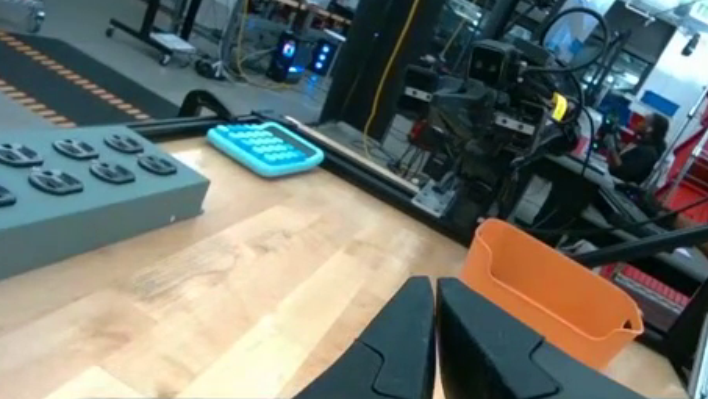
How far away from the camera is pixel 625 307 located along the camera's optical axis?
0.583 metres

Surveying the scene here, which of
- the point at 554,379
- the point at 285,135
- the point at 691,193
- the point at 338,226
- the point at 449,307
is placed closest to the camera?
the point at 554,379

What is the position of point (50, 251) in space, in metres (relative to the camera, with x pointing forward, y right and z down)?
(0.347, -0.201, 0.035)

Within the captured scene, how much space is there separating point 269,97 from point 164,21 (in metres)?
1.485

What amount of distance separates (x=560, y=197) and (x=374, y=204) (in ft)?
1.767

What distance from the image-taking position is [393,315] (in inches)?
3.34

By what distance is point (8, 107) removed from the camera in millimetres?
2612

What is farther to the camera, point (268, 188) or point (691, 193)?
point (691, 193)

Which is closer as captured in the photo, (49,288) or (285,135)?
(49,288)

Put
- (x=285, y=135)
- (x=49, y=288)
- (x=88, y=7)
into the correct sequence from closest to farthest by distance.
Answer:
1. (x=49, y=288)
2. (x=285, y=135)
3. (x=88, y=7)

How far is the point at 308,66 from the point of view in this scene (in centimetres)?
521.5

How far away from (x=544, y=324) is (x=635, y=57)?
199.97 inches

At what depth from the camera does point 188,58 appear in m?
4.731

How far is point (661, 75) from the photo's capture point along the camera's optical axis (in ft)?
15.211

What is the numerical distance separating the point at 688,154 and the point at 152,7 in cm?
452.5

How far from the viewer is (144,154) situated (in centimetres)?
47.7

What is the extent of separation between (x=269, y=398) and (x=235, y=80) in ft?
15.643

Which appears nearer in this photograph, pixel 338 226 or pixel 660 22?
pixel 338 226

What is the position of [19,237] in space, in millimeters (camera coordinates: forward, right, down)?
(317, -201, 23)

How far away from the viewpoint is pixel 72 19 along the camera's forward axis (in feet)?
15.093

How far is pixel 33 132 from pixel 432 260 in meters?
0.446

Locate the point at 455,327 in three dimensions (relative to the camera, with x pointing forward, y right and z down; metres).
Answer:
(0.085, 0.017, 0.022)

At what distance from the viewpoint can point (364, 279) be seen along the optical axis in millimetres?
527
